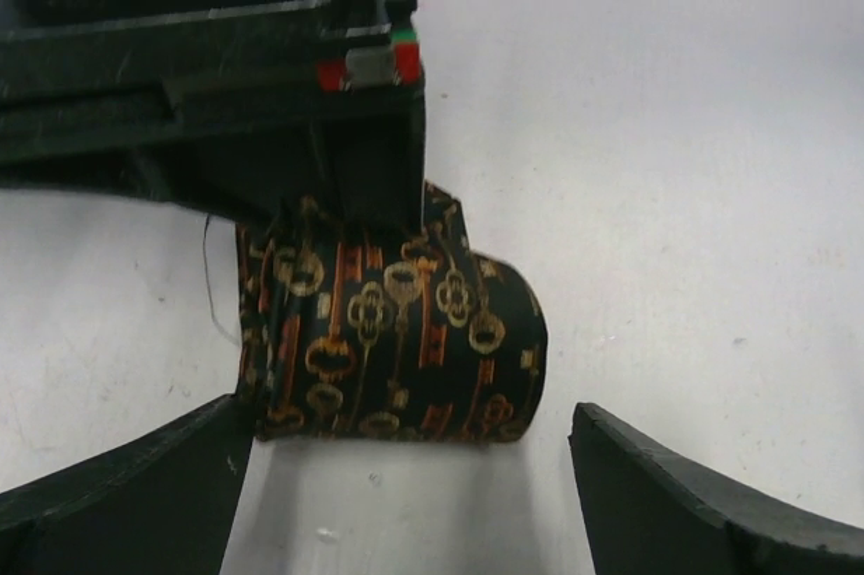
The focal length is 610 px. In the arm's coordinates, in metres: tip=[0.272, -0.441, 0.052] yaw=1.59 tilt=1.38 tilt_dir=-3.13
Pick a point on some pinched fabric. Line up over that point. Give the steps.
Pinched fabric: pixel (396, 332)
Going straight down, the gripper lands at: (408, 420)
Error right in the image ≈ -0.003 m
Error up in the image ≈ 0.015 m
Image right, in the arm's axes = (cos(yaw), sin(yaw)) = (cos(1.59), sin(1.59)) = (-0.019, 1.000)
Image up, in the arm's axes = (-sin(yaw), cos(yaw)) = (-1.000, -0.019)
Move = error right * image right + error up * image up = -0.003 * (-0.019, 1.000) + 0.015 * (-1.000, -0.019) = (-0.015, -0.003) m
New position = tip + move = (0.272, -0.441) + (-0.015, -0.003) = (0.257, -0.444) m
Distance to move = sqrt((-0.015)^2 + (-0.003)^2) = 0.015 m
Lined up before the move (within 0.02 m)? 0.015 < 0.02, so yes
